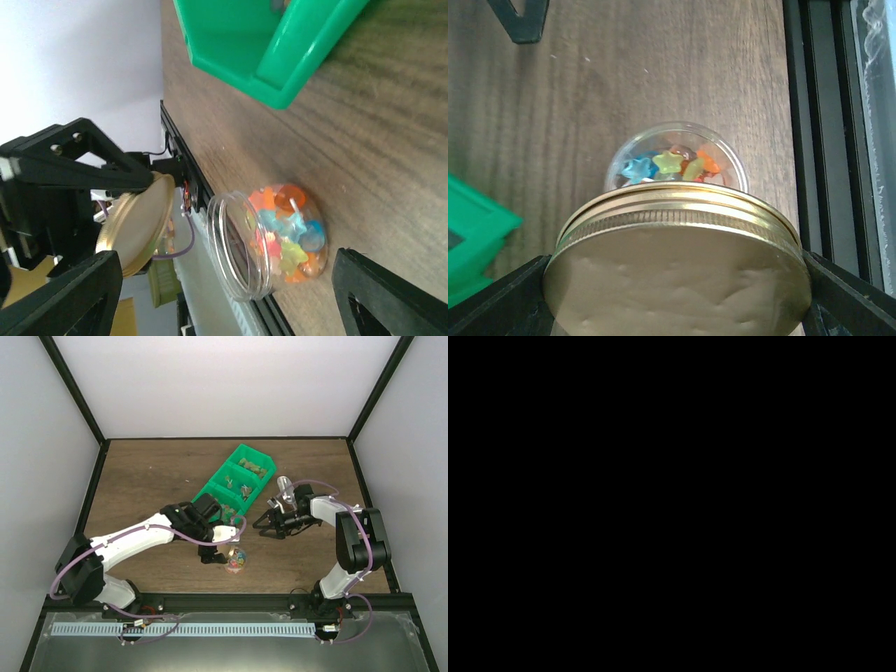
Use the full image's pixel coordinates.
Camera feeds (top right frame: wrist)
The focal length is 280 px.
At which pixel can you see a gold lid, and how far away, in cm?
(675, 259), 6.8 cm

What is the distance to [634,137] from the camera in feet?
0.713

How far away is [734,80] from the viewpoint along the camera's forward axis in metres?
0.232

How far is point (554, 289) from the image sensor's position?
7.9 centimetres

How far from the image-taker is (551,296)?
8.0 centimetres

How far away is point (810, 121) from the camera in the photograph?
231mm

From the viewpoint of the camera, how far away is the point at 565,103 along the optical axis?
21.9 cm

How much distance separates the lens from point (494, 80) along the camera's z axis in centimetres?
21.8

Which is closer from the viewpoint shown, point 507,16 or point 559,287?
point 559,287

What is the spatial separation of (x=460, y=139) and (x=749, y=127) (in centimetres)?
22.8

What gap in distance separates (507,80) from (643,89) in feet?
0.358

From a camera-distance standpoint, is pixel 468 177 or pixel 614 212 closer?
pixel 614 212

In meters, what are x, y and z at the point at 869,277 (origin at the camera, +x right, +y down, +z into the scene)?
(0.155, 0.085, 0.215)

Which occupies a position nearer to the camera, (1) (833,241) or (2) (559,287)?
(2) (559,287)

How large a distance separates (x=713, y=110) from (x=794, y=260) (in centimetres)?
17.3

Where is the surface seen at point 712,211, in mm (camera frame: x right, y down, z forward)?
(9, 10, 66)

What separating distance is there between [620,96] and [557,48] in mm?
67

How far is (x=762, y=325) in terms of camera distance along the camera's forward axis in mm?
80
